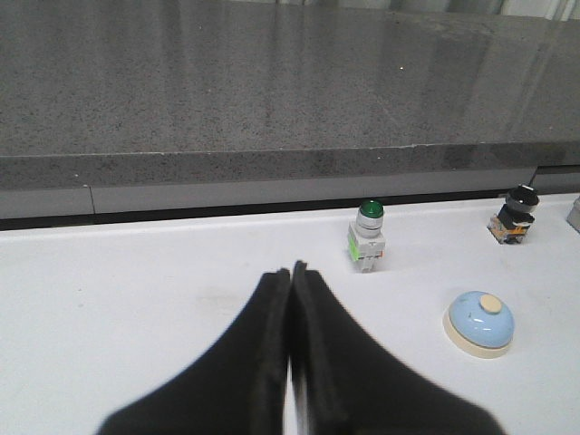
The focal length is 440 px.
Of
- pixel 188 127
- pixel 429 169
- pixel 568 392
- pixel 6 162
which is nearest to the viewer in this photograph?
pixel 568 392

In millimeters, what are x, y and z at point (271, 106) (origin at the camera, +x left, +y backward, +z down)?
(25, -584, -119)

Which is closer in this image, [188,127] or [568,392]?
[568,392]

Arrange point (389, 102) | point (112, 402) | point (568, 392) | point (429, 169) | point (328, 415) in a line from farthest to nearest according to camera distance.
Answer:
point (389, 102)
point (429, 169)
point (568, 392)
point (112, 402)
point (328, 415)

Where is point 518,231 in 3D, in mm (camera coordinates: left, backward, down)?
(-274, -539, 41)

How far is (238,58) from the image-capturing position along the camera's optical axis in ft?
2.339

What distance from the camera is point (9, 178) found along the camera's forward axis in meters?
0.446

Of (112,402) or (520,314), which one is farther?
(520,314)

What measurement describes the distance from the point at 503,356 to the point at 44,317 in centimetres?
42.5

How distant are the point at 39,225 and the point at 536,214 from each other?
0.628 m

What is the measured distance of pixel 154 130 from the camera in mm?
501

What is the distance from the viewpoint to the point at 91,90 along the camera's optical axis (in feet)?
1.862

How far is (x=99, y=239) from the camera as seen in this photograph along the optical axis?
490 mm

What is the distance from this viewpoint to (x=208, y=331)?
0.412m

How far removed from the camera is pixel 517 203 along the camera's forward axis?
0.523m

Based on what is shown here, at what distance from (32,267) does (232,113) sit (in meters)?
0.277

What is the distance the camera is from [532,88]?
28.87 inches

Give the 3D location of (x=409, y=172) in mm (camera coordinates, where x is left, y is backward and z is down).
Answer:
(-148, -555, -31)

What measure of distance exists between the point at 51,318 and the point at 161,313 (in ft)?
0.316

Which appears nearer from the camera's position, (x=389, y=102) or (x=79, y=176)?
(x=79, y=176)

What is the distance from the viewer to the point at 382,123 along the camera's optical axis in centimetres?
57.4

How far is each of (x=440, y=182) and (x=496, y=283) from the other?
0.153 metres

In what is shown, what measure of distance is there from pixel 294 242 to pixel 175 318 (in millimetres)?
163
